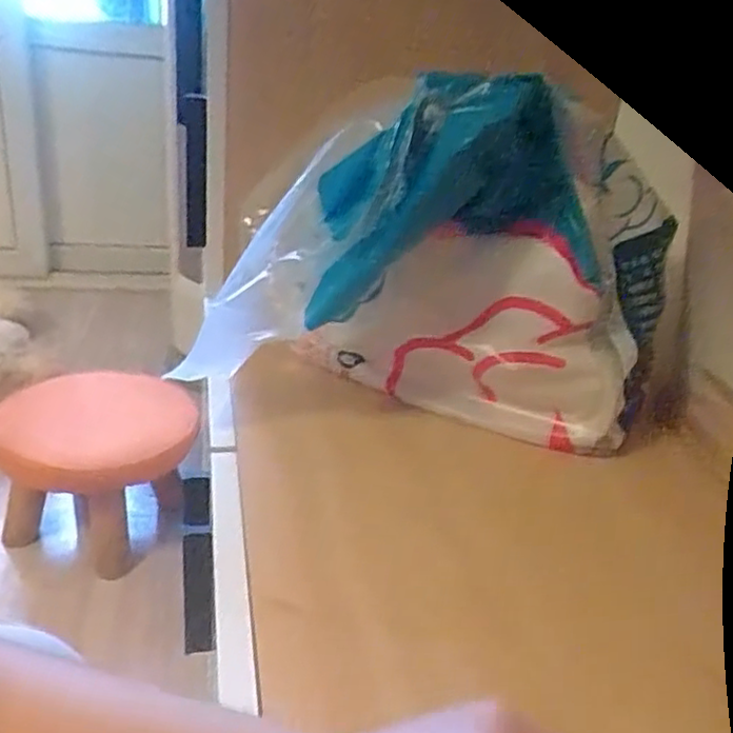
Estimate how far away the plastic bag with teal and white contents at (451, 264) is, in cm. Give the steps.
Edges: (207, 302), (647, 381)
Physical size ≈ 34.2 cm
Size in pixels = sqrt((647 - 207)^2 + (381 - 302)^2) = 447 px
Focal length ≈ 740 px
Depth = focal length * physical size / size in pixels = 740 * 34.2 / 447 = 56.6 cm
